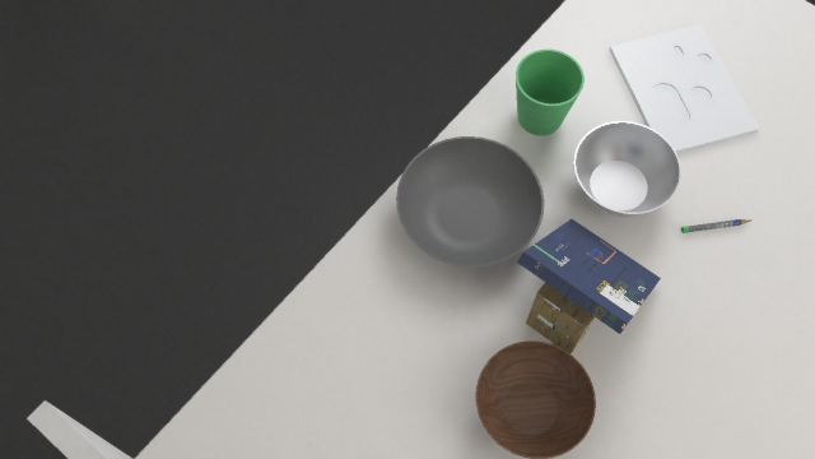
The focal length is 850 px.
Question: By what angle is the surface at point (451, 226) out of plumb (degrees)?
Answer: 90°

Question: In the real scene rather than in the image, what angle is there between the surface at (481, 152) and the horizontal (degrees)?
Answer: 51°

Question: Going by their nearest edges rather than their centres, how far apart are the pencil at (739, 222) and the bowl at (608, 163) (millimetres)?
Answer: 42 mm

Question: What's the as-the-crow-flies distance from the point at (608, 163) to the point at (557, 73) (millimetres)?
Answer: 133 mm

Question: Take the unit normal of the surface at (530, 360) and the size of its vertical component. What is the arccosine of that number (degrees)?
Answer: 49°

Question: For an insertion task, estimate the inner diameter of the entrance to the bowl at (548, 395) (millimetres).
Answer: 126 mm

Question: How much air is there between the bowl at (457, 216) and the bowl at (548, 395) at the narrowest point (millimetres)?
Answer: 99 mm

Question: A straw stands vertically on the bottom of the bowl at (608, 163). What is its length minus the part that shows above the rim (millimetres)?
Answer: 48 mm

